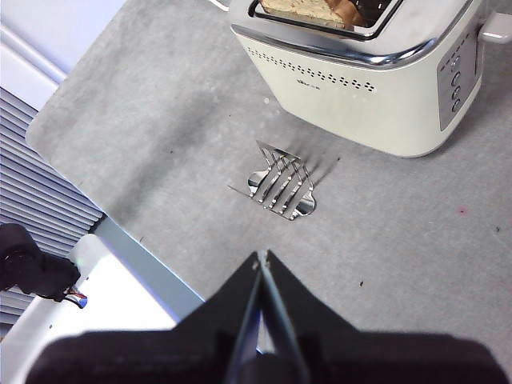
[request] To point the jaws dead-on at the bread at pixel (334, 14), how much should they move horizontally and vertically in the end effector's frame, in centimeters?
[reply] Right: 6.4 centimeters, up: 10.2 centimeters
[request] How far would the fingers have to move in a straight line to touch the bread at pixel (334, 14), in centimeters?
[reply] 27.9 centimeters
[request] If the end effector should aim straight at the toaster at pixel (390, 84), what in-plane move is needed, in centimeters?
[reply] Right: 10.9 centimeters, up: 4.5 centimeters
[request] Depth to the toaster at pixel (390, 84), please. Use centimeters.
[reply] 31.1 centimeters
